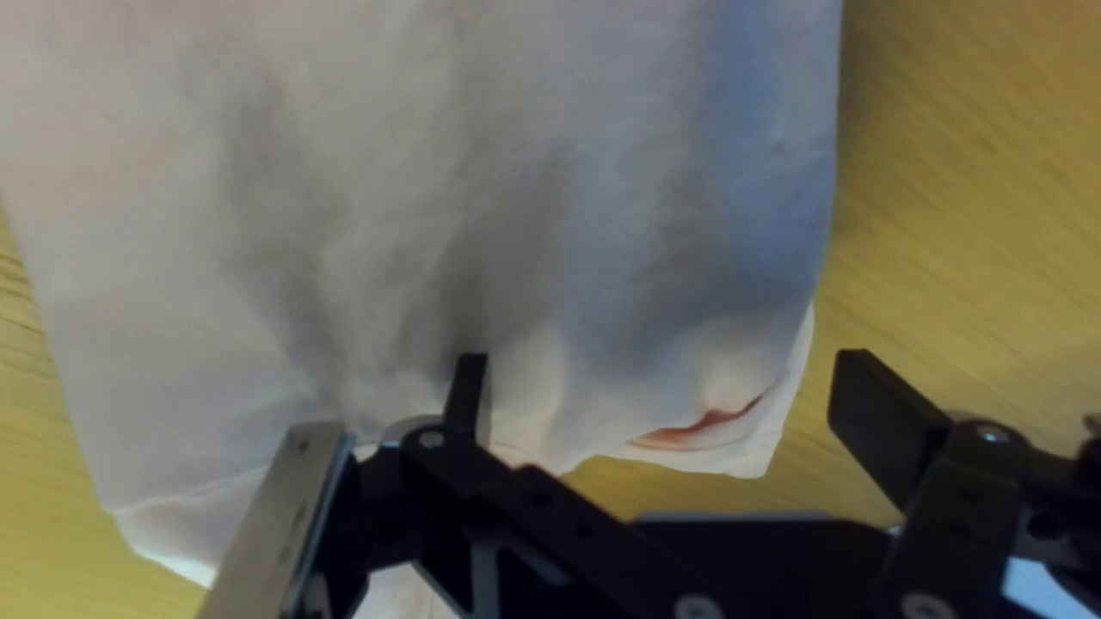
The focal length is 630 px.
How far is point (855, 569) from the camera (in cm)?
8.7
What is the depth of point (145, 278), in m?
0.15
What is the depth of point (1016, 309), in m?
0.23
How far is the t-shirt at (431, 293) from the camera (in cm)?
15.5
